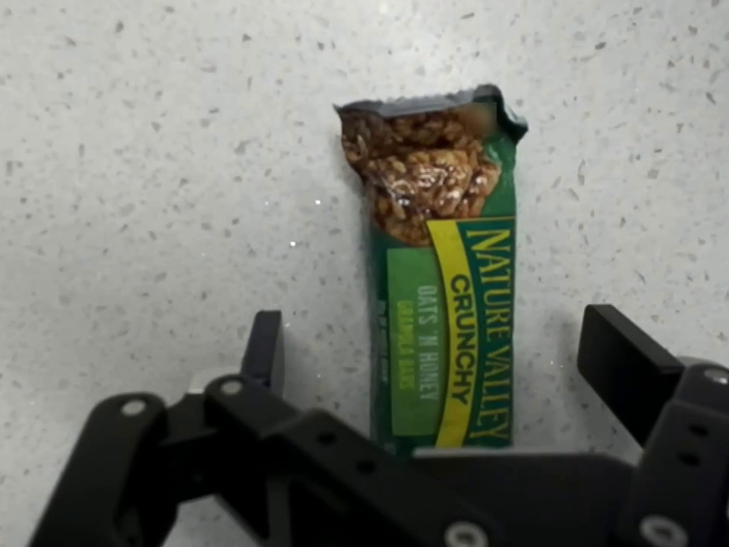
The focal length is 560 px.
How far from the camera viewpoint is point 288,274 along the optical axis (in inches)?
6.62

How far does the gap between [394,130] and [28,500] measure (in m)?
0.16

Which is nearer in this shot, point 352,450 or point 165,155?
point 352,450

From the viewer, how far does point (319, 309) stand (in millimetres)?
171

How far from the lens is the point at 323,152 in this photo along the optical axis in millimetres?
164

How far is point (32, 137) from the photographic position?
0.509 feet

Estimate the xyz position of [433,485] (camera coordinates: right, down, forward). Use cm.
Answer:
(1.0, 3.0, 7.9)

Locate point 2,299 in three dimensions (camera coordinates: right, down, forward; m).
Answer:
(-0.109, 0.008, 0.161)

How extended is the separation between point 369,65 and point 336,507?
0.406 ft

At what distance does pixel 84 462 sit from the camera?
91mm

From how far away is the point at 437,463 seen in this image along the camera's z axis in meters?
0.10

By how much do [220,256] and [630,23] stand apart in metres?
0.14

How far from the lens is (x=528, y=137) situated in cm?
16.9

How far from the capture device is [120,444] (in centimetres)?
9.5

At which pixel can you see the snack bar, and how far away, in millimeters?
(437, 228), 151 millimeters

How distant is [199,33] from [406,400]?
119 millimetres

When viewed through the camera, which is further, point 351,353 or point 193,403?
point 351,353
